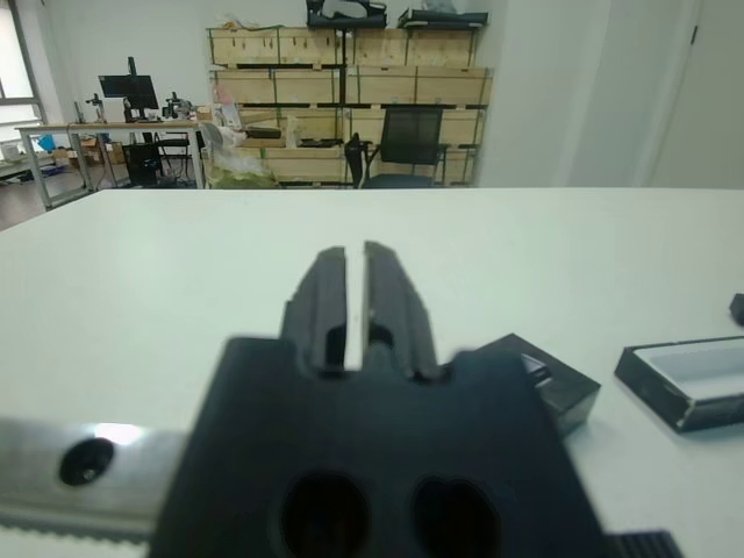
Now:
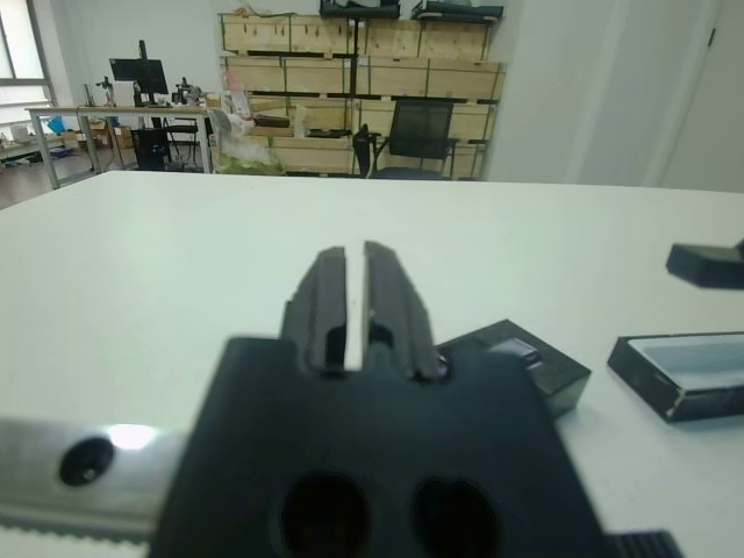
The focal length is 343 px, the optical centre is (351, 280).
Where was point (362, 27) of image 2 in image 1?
[349, 37]
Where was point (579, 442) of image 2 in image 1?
[589, 456]
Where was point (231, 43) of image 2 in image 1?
[220, 57]
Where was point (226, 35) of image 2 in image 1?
[214, 49]
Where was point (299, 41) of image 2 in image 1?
[288, 53]
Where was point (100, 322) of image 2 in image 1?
[96, 350]
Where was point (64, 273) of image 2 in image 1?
[57, 299]
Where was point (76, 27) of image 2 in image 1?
[64, 45]
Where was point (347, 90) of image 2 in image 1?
[336, 99]
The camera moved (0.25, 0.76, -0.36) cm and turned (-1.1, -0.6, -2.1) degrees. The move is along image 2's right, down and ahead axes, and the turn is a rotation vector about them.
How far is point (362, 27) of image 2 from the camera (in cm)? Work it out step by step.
Match in image 1: (349, 37)
Lens distortion: small
Corrected for the turn = (349, 37) rotated by (1.1, 0.6, 2.1) degrees = (362, 27)
Parallax in x = 362 - 362 = 0 px, too small to triangulate
Depth ~ 227.9 cm
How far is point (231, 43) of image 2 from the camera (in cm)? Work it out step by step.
Match in image 1: (220, 57)
Lens distortion: small
Corrected for the turn = (220, 57) rotated by (1.1, 0.6, 2.1) degrees = (231, 44)
Parallax in y = 44 - 43 = 1 px, too small to triangulate
Depth ~ 233.4 cm
